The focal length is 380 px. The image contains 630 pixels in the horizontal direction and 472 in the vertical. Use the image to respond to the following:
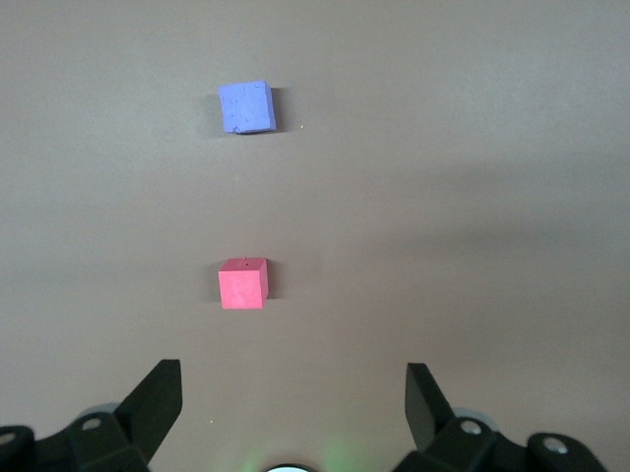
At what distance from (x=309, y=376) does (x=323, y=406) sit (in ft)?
0.214

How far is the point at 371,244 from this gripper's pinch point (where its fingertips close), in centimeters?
43.9

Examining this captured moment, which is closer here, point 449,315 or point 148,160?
point 148,160

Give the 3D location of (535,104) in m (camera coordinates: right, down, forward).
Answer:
(0.306, -0.192, 0.534)

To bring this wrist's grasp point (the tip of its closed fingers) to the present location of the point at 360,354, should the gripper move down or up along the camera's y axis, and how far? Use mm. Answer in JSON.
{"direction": "down", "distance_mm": 129}

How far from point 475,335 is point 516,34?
0.450 m

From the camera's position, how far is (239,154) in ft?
1.842

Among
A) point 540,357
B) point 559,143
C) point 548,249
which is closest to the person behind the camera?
point 559,143

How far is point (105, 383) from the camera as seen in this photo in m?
0.664

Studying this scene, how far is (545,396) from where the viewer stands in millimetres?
649

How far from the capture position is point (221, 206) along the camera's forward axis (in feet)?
1.906

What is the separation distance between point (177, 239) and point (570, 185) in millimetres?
600

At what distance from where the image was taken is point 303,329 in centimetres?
62.9

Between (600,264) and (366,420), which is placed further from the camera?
(366,420)

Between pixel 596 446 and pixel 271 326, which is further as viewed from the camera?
pixel 596 446

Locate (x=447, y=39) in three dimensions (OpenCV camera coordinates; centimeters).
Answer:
(17.6, -27.4, 51.6)

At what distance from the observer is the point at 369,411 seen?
0.664 m

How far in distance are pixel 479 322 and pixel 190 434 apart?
54.5cm

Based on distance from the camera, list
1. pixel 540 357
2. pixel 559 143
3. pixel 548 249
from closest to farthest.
pixel 559 143 → pixel 548 249 → pixel 540 357

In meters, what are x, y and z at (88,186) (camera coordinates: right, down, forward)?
(-0.351, -0.082, 0.577)

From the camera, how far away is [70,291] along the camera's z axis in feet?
2.040

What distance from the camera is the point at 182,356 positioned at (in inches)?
25.48

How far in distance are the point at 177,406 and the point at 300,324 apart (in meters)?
0.482

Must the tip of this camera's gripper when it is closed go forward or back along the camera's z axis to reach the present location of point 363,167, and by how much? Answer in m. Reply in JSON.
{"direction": "forward", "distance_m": 0.397}

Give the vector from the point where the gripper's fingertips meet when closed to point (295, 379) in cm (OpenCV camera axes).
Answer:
(-2.8, 17.6, 48.8)

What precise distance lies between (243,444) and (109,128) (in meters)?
0.579

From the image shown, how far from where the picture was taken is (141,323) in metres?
0.633
